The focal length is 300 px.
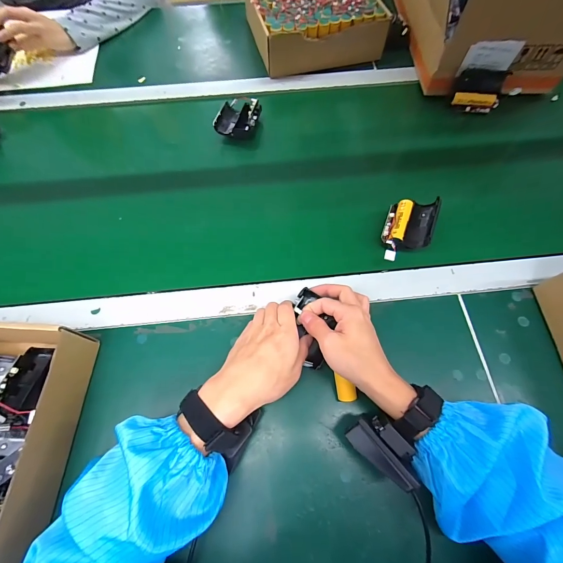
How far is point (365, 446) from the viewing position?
28.5 centimetres

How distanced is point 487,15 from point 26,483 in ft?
2.711

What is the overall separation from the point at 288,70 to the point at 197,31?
0.416 metres

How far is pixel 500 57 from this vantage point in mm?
509

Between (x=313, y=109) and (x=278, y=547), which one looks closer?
(x=278, y=547)

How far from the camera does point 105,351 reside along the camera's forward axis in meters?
0.376

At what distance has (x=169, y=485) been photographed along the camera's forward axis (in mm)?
241

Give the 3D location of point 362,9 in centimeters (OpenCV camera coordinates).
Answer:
(15.3, -51.1, 56.2)

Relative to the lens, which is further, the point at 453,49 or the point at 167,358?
the point at 453,49

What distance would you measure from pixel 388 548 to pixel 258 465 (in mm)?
148

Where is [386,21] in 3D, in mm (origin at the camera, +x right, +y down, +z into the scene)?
(195, -485, 558)

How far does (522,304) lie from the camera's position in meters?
0.394

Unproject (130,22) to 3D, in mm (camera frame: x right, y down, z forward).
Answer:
(-342, -587, 677)

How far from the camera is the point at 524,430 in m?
0.263

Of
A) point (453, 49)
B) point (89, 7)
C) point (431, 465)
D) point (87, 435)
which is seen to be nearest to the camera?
point (431, 465)

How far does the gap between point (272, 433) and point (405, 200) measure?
1.197 feet

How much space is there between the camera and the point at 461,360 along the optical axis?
1.213 feet

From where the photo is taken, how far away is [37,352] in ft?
1.167

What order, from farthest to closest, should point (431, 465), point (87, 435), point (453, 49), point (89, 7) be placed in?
1. point (89, 7)
2. point (453, 49)
3. point (87, 435)
4. point (431, 465)

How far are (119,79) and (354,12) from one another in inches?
24.85

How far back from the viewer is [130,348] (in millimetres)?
377

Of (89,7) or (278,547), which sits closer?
(278,547)

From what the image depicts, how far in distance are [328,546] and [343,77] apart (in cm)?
74.3
